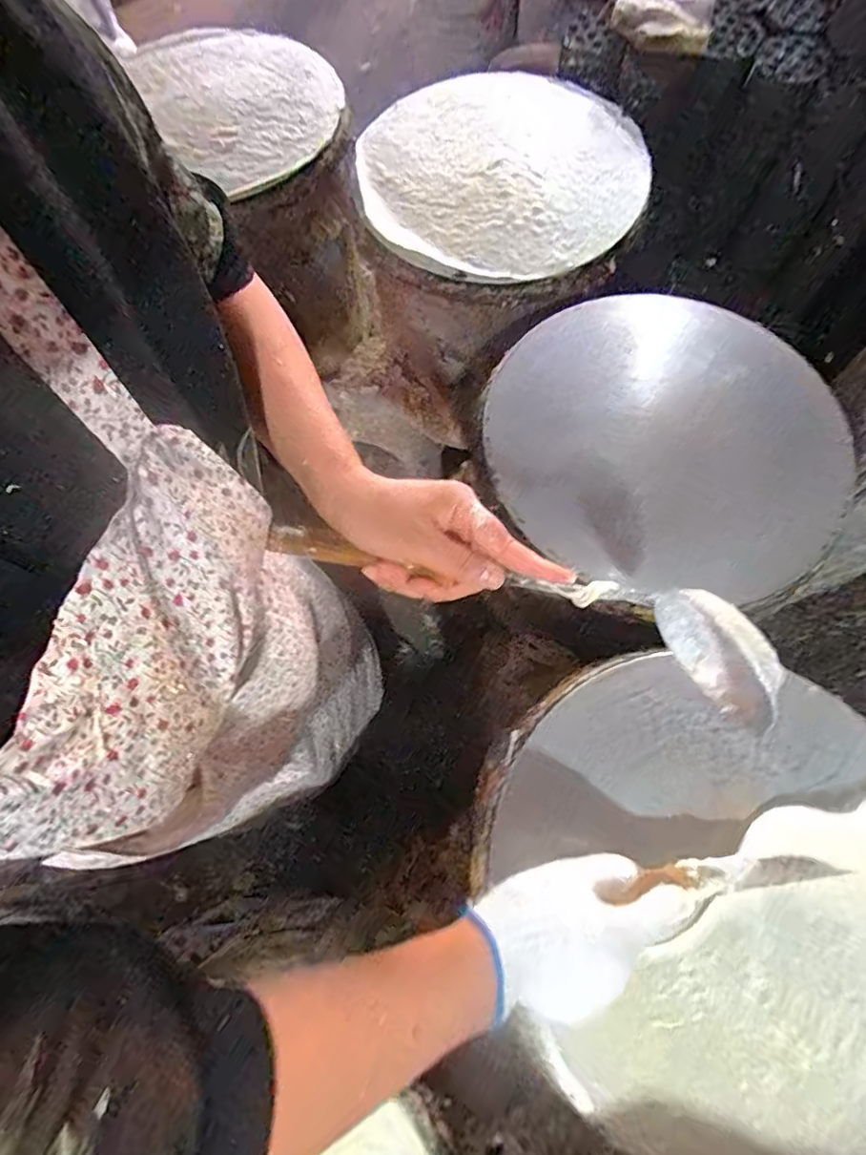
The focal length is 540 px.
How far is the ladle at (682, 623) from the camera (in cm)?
34.5
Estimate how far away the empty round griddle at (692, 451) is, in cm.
59.9
